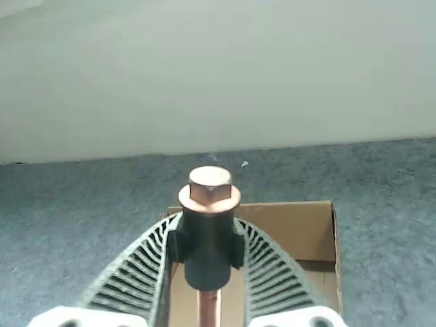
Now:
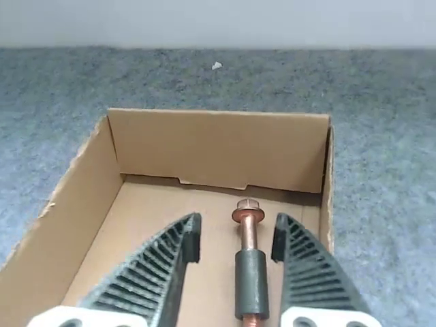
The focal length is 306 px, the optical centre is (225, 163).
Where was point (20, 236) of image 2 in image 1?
hidden
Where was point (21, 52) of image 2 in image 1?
[91, 163]
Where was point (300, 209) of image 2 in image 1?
[322, 275]
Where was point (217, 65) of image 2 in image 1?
[245, 163]
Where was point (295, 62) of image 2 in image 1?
[307, 156]
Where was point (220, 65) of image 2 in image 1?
[247, 163]
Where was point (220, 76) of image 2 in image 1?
[248, 172]
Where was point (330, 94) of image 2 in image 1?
[337, 180]
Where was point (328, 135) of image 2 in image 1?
[333, 216]
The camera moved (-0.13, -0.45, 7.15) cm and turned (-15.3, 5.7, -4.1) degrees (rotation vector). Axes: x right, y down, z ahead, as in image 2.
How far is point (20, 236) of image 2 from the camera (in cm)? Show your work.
Match in image 1: hidden, so can't triangulate
Estimated depth ≈ 22.6 cm
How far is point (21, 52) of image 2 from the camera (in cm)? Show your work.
Match in image 1: (91, 163)
Lens distortion: small
Corrected for the turn = (91, 163) rotated by (15.3, -5.7, 4.1) degrees = (50, 65)
Parallax in x = 50 − 21 = 29 px
Pixels from centre = 50 − 225 = -175 px
Depth = (focal length × move right − pixels from centre × move ahead) ÷ parallax = (306 × (-0.13) − (-175) × 7.15) ÷ 29 = (-39.78 − (-1251.25)) ÷ 29 = 1211.47 ÷ 29 = 41.8 cm
